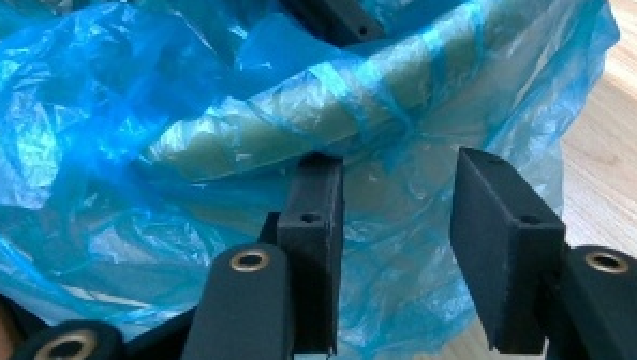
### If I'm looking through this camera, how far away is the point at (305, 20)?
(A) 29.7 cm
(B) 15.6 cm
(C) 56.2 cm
(B)

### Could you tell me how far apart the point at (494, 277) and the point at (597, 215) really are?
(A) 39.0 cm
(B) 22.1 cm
(B)

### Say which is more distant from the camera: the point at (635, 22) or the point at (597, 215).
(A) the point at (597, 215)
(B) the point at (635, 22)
(B)

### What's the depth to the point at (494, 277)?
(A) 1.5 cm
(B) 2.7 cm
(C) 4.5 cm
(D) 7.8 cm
(D)

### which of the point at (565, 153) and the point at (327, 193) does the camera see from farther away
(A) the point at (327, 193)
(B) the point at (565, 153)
(B)

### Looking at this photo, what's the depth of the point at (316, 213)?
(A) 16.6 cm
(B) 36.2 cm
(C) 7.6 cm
(C)

